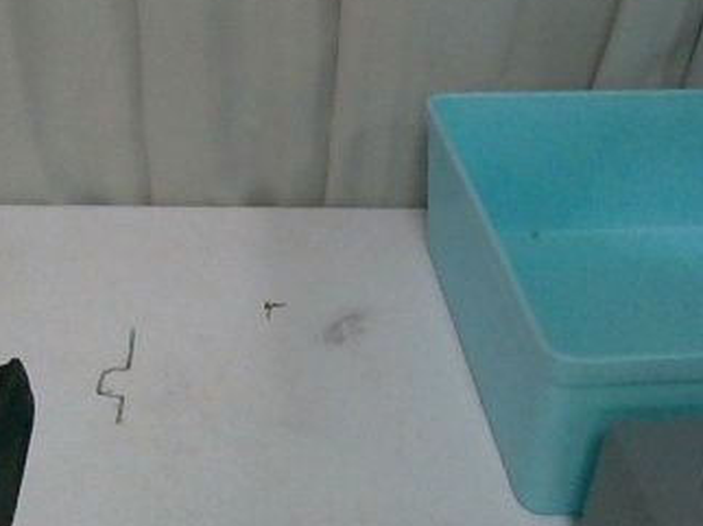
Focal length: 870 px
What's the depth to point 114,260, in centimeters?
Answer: 54.5
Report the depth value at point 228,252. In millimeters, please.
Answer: 560
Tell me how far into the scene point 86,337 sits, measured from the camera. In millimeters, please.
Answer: 489
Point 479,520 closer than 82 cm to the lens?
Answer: Yes
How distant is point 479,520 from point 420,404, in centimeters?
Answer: 7.3
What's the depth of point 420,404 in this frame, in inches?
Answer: 18.2
